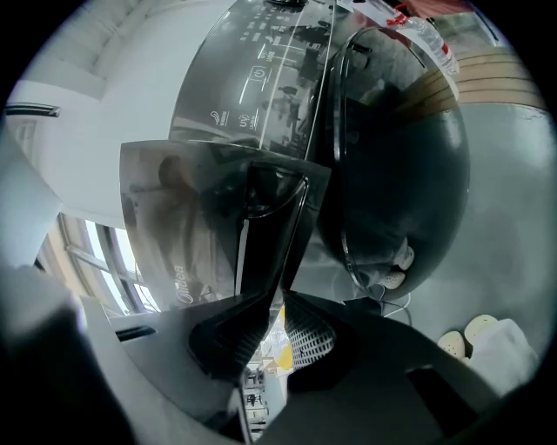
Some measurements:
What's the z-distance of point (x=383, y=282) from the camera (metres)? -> Approximately 0.298 metres.
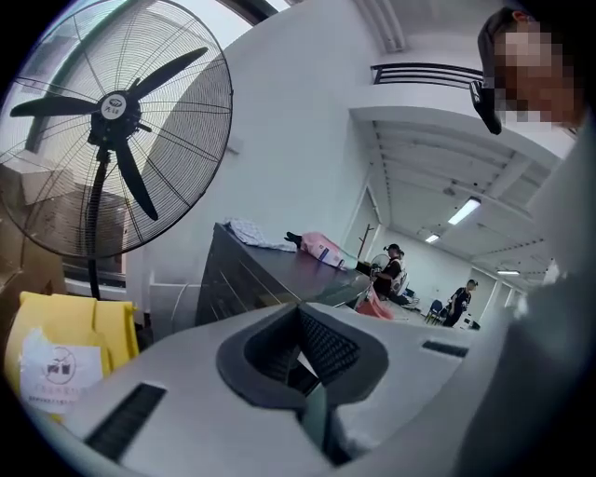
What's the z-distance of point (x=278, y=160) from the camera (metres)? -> Approximately 0.889 metres.
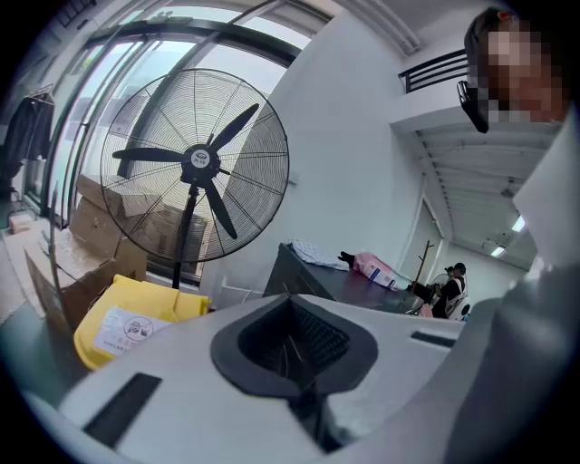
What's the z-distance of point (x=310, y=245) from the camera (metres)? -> Approximately 0.639 metres.
